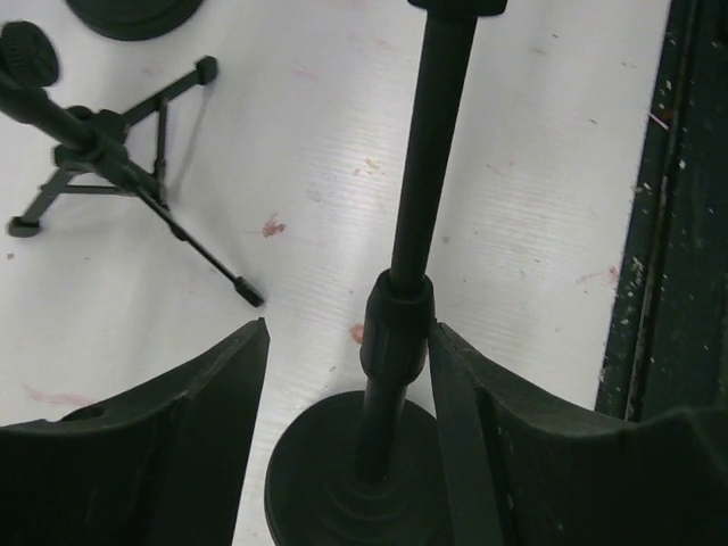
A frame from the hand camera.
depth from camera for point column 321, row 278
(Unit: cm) Around 30 centimeters.
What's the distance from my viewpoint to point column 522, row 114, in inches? Around 12 inches.
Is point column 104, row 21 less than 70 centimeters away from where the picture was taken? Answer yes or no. Yes.
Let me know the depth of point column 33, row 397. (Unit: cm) Around 29 centimeters.
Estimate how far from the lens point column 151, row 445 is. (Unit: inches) Around 3 inches.
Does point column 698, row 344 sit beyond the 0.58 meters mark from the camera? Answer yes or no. No.
